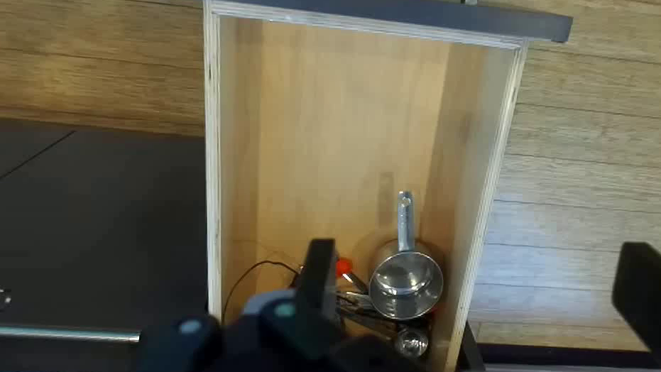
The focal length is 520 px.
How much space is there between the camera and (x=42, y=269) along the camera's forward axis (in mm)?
701

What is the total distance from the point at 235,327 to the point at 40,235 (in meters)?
0.78

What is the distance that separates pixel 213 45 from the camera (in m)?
0.44

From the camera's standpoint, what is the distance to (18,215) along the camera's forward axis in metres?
0.84

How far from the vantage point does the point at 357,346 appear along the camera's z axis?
0.310 ft

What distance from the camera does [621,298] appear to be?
149 mm

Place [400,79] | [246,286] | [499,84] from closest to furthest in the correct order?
[499,84], [400,79], [246,286]

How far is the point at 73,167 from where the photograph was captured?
3.473ft

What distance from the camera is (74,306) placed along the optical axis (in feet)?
2.05

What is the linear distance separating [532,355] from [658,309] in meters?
1.62

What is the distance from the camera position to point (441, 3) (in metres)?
0.41

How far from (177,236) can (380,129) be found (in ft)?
1.36

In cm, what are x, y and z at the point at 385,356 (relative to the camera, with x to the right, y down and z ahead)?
(1.0, 3.1, 9.1)

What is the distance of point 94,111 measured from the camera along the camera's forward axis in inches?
53.97

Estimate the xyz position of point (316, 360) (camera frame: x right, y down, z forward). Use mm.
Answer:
(-3, 32, 94)

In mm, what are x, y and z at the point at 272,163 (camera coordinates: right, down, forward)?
(-60, -23, 565)

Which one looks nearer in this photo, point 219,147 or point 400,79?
point 219,147

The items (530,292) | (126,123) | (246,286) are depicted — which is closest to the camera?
(246,286)

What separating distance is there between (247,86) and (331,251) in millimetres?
406

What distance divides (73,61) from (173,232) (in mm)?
723

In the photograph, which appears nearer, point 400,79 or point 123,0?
point 400,79

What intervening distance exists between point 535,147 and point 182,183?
34.01 inches

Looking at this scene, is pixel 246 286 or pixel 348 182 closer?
pixel 348 182
